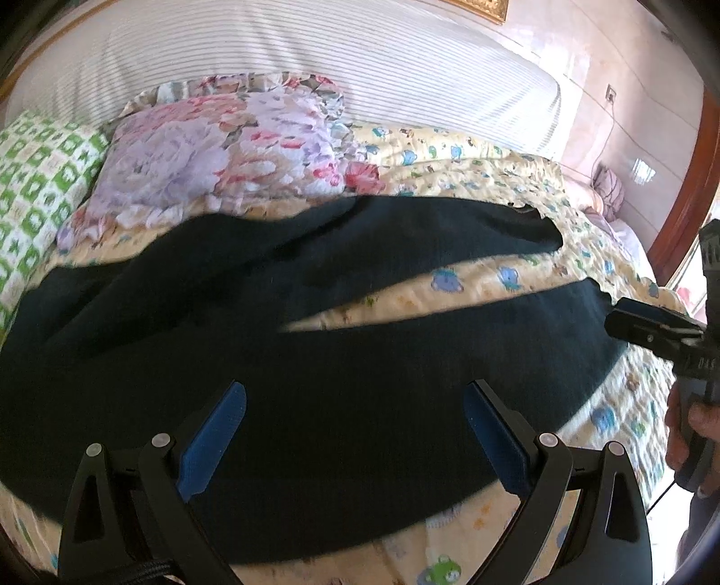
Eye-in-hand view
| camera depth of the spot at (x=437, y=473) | 12.8 cm. |
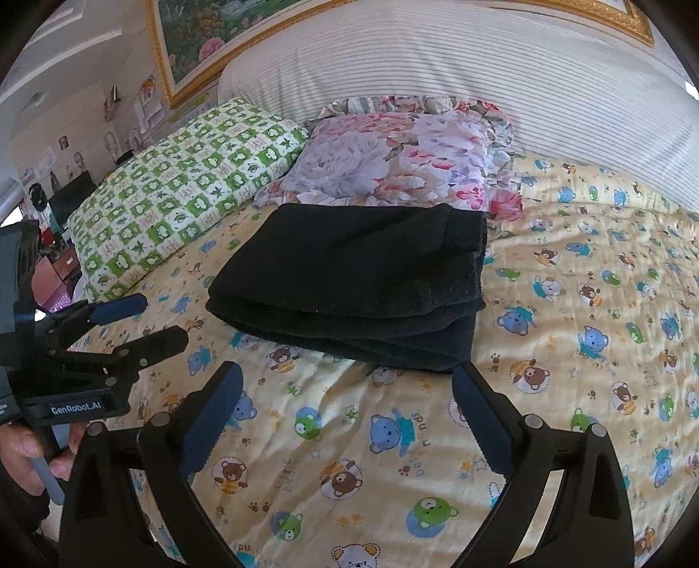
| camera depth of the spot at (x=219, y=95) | 61.1 cm. |
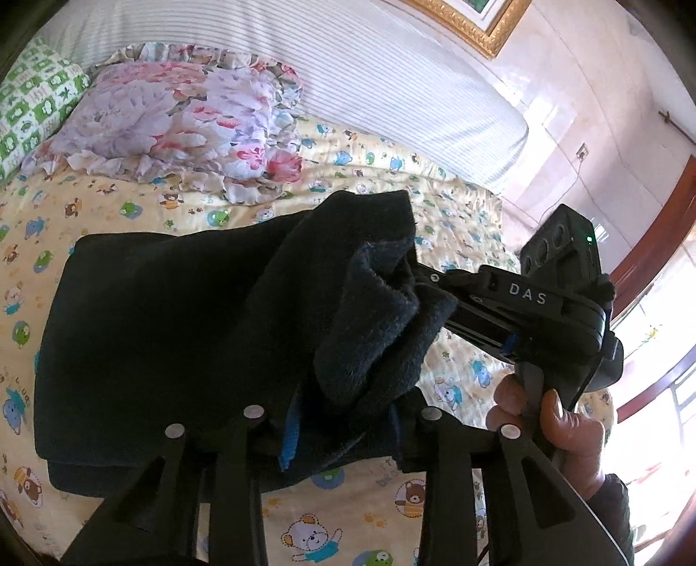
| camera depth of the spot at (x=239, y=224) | 27.5 cm. |
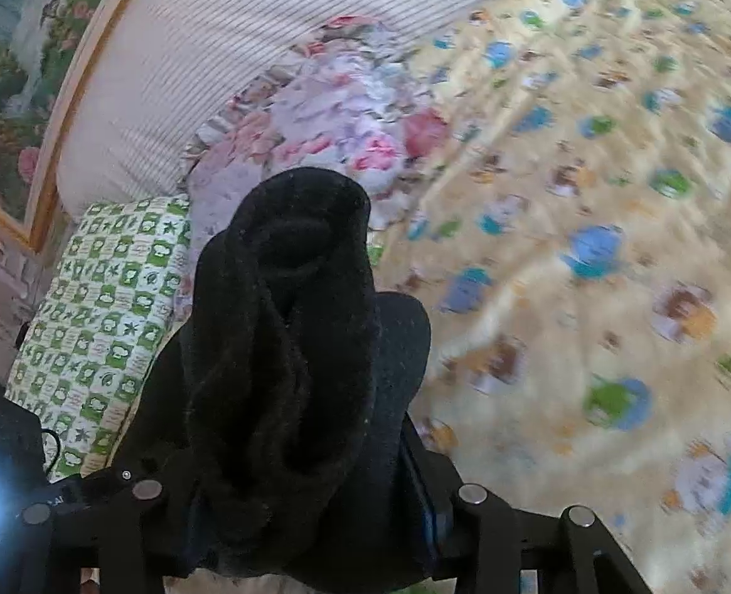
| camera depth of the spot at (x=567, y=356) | 14.8 cm. |
